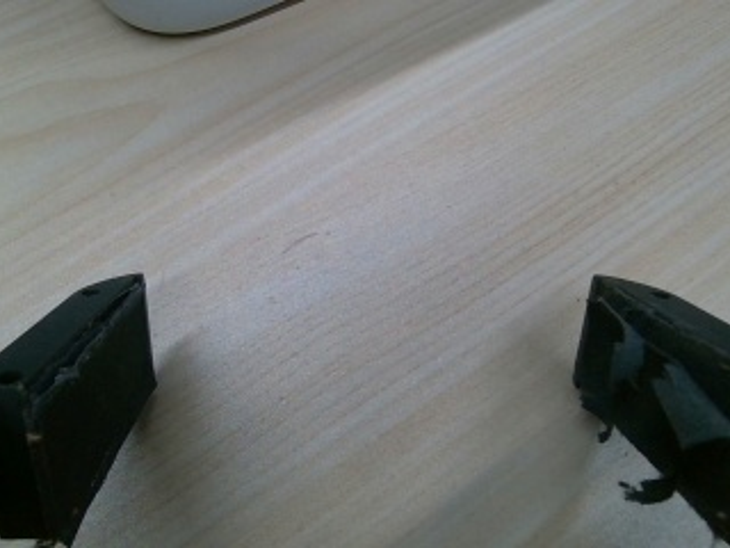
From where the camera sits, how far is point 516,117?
0.449ft

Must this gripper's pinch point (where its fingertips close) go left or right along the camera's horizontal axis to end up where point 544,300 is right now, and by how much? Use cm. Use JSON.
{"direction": "right", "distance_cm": 4.0}

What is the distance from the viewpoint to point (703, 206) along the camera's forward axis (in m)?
0.127

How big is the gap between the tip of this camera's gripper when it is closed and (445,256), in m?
0.022

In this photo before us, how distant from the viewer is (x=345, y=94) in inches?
5.42

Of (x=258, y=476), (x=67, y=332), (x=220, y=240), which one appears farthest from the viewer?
(x=220, y=240)

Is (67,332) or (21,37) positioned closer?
(67,332)

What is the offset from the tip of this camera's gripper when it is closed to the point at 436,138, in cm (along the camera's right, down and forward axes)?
(2.0, -4.3, 1.8)

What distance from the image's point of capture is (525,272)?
11.5 cm

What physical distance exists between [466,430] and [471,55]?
4.21 inches

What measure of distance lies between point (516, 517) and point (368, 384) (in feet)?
0.116

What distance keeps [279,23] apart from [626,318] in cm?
12.9

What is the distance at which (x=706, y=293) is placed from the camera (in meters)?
0.115

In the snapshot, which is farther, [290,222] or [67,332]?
[290,222]

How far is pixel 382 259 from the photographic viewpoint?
11.4 centimetres

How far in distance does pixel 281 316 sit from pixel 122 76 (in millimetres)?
90

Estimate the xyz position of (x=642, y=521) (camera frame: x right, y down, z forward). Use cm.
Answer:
(4.9, 4.4, 9.2)

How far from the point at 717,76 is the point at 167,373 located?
0.547 ft

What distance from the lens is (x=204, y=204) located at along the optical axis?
0.388 ft

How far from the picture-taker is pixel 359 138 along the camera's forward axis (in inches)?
5.14

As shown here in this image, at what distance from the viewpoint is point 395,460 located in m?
0.094

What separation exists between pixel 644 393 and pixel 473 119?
86 mm

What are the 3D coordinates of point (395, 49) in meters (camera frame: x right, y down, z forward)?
(0.009, -0.066, 0.148)

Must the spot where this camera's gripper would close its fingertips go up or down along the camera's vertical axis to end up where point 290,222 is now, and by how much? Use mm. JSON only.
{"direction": "up", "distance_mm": 20}

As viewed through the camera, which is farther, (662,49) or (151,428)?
(662,49)

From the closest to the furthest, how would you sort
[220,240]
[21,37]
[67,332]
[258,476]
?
[67,332] → [258,476] → [220,240] → [21,37]

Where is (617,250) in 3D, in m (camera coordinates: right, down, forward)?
(0.058, -0.005, 0.119)
